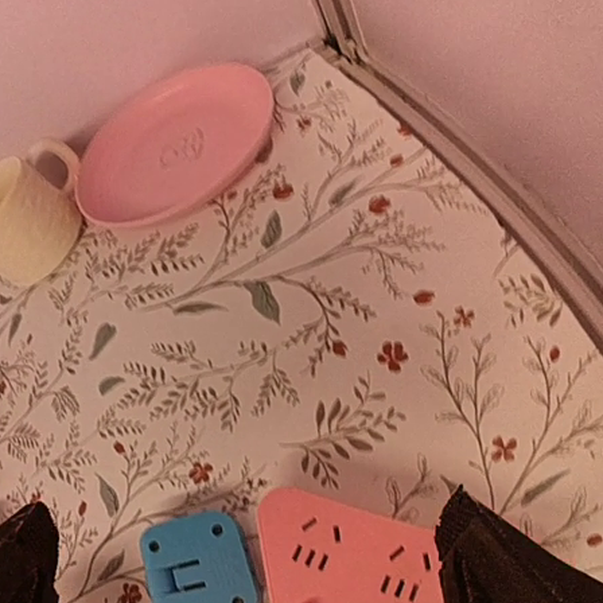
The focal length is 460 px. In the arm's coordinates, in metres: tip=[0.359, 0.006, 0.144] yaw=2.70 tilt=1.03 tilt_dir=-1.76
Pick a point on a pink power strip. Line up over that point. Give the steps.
Pink power strip: pixel (342, 563)
Going straight down, the gripper lands at: (344, 532)
Gap right in the image: about -0.001 m
Gap up in the image: about -0.015 m
Image right, in the arm's axes = (cos(yaw), sin(yaw)) = (cos(2.70), sin(2.70)) = (-0.904, 0.427)
Image up, in the arm's axes = (-sin(yaw), cos(yaw)) = (-0.427, -0.904)
Move = gap right * image right + gap up * image up = -0.001 * (-0.904, 0.427) + (-0.015) * (-0.427, -0.904) = (0.007, 0.013) m
Target = tip + move = (0.359, 0.006) + (0.007, 0.013) = (0.366, 0.019) m
Length of the move = sqrt(0.007^2 + 0.013^2) = 0.015 m
Lined up to begin with (within 0.02 m)? 0.015 < 0.02, so yes
